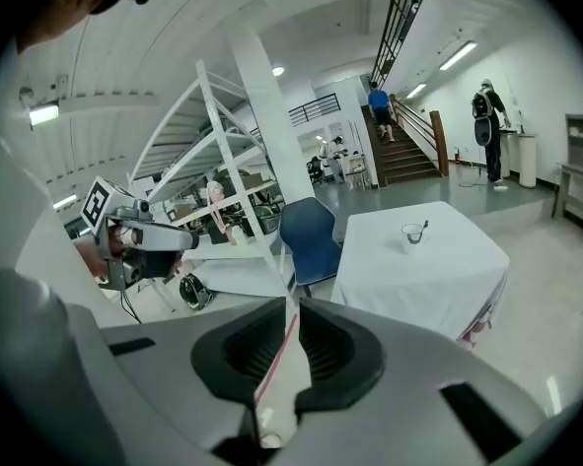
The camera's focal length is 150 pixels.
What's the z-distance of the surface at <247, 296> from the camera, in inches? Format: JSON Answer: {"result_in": 63.1}
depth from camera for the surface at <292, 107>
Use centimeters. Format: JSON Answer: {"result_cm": 559.5}
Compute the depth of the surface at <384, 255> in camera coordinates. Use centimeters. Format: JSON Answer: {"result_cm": 52.8}
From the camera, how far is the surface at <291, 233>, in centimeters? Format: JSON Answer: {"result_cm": 117.6}
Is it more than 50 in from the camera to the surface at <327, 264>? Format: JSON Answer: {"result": false}
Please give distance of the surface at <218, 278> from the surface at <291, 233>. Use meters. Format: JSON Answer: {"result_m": 1.302}
